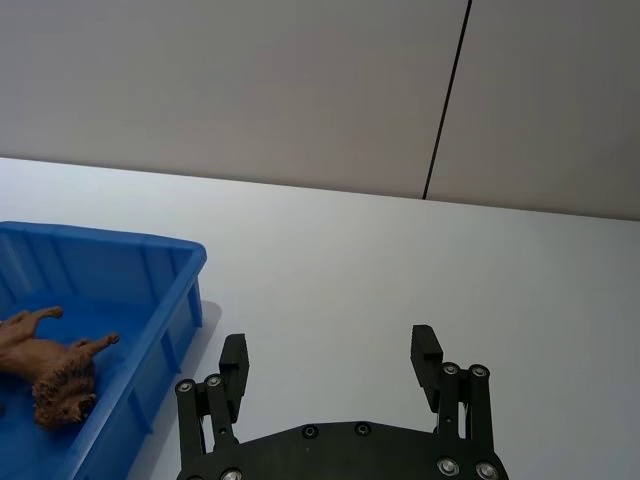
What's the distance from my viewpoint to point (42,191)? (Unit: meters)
0.491m
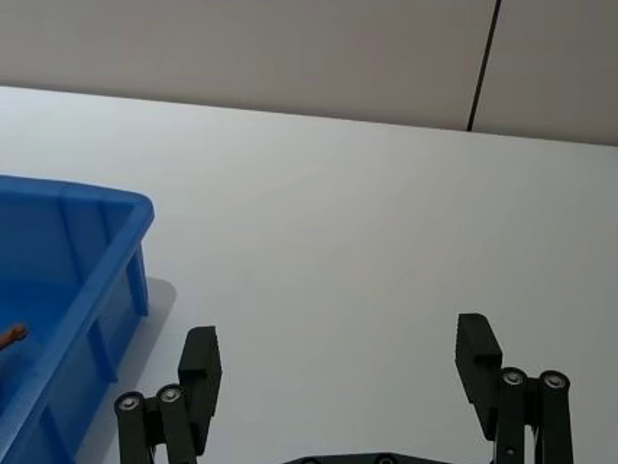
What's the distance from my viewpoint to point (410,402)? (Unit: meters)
0.307m
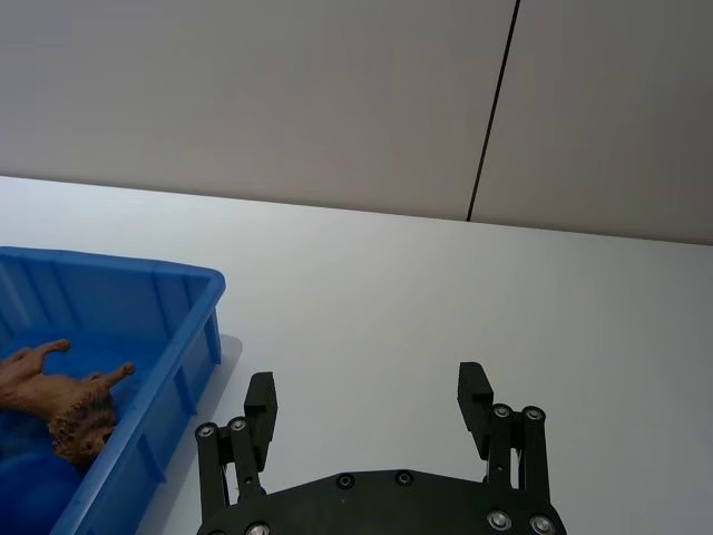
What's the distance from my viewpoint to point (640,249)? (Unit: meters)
0.507m
